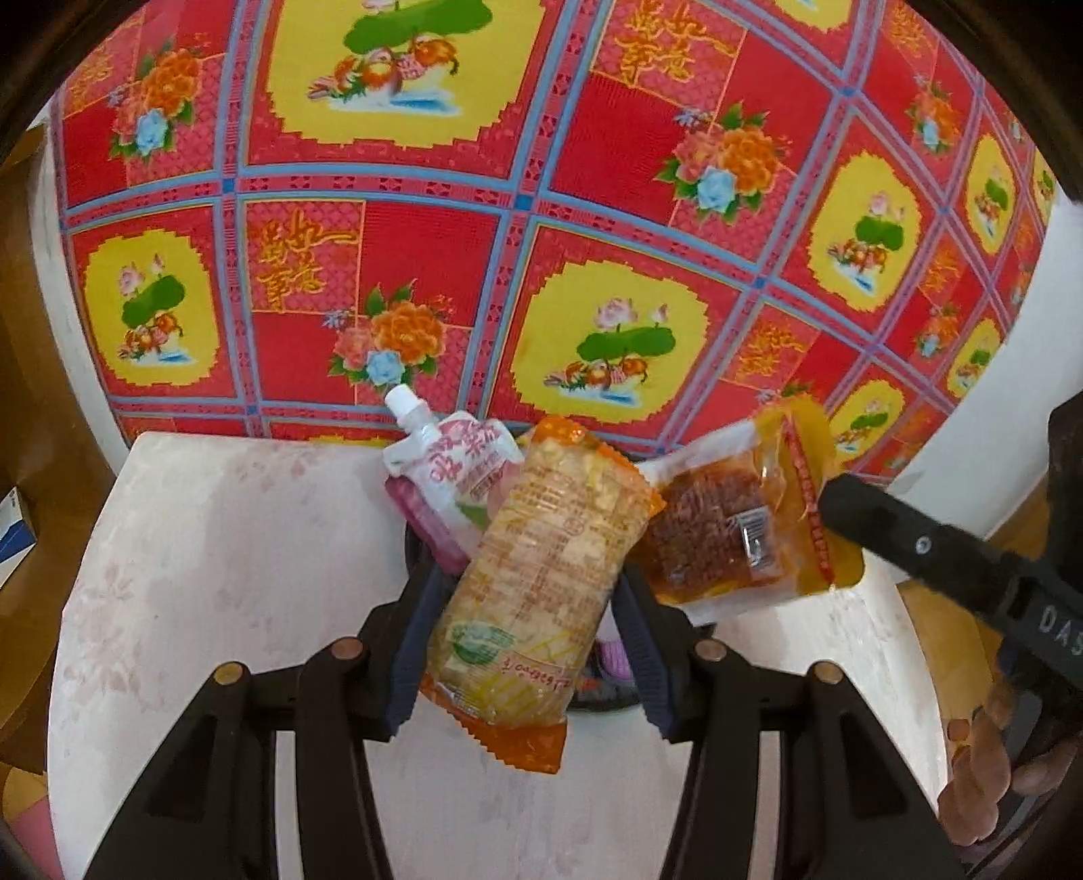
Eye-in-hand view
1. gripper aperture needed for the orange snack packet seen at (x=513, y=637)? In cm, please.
I'd estimate 3.8 centimetres.
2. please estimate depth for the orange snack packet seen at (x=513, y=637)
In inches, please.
Its depth is about 3.9 inches.
